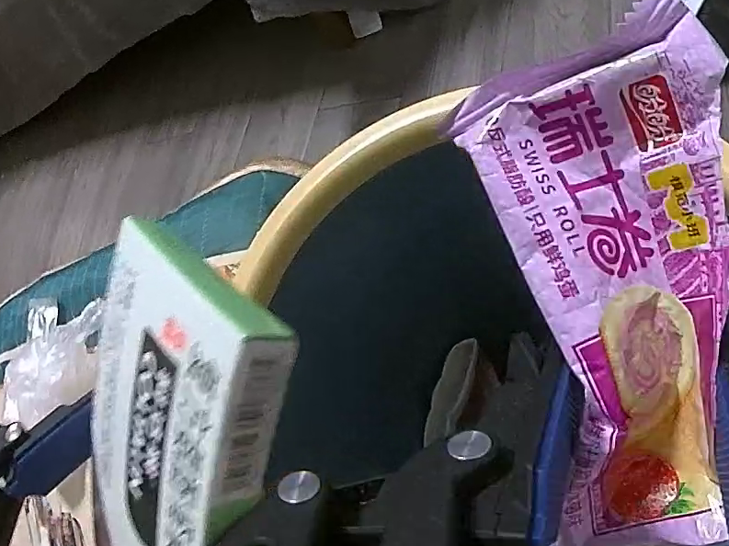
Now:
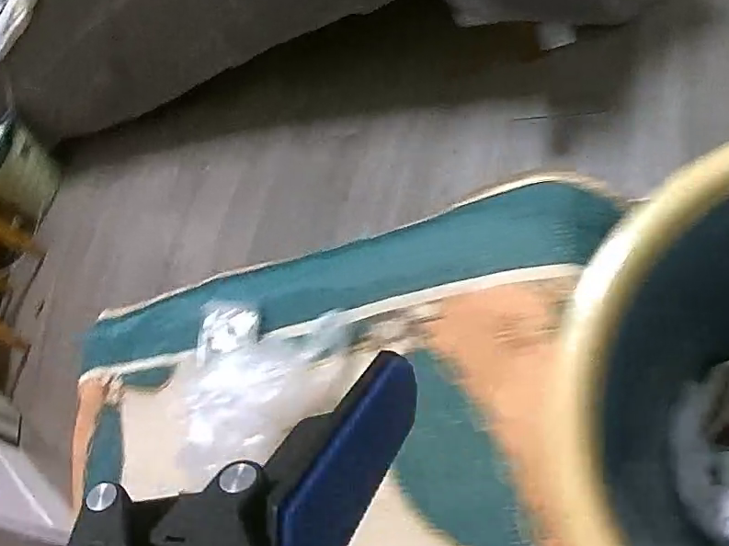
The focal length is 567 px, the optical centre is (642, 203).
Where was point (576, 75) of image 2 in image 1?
[382, 62]
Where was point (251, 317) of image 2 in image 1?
[54, 310]
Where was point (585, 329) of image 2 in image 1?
hidden
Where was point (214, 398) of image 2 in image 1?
[22, 381]
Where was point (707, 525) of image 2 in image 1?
hidden
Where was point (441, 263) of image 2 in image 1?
hidden
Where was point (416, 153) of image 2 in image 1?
[239, 148]
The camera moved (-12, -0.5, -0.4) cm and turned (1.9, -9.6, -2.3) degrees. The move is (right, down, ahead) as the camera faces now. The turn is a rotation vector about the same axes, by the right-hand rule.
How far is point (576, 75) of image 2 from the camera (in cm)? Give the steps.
Match in image 1: (382, 62)
Lens distortion: too large to triangulate
Depth ≈ 67.3 cm
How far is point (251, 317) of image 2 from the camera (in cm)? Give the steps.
Match in image 1: (54, 310)
Lens distortion: too large to triangulate
Depth ≈ 28.1 cm
